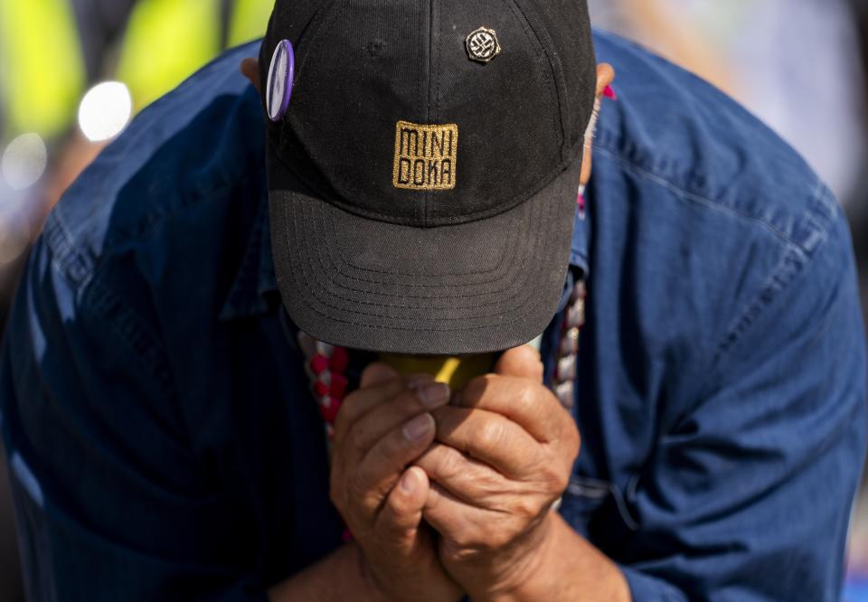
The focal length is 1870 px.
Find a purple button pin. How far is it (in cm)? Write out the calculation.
Pixel: (280, 79)
Edges: (276, 120), (286, 40)
Span in the image = √((286 − 276)² + (120 − 40)²) = 81 px
Actual span ≈ 5.3 cm
Depth = focal length × actual span / span in the image = 1870 × 5.3 / 81 = 122.4 cm
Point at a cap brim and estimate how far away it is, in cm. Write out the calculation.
Pixel: (421, 272)
Edges: (275, 269), (565, 275)
Span in the image = √((565 − 275)² + (275 − 269)²) = 290 px
Actual span ≈ 18.8 cm
Depth = focal length × actual span / span in the image = 1870 × 18.8 / 290 = 121.2 cm
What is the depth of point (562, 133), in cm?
122.1
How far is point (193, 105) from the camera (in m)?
1.478
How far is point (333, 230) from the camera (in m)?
1.217
